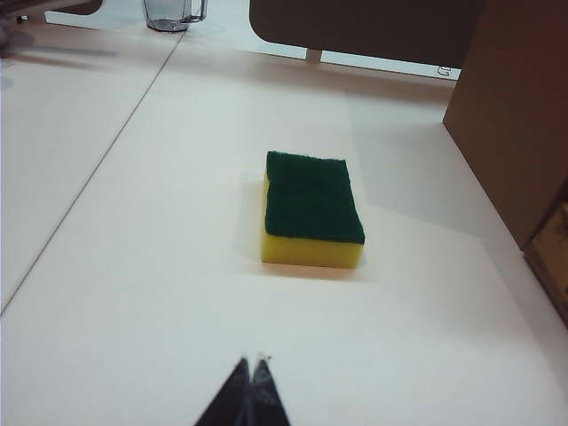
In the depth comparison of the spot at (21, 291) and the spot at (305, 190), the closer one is the spot at (21, 291).
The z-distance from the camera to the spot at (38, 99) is 41.6cm.
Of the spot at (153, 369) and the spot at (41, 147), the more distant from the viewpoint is the spot at (41, 147).
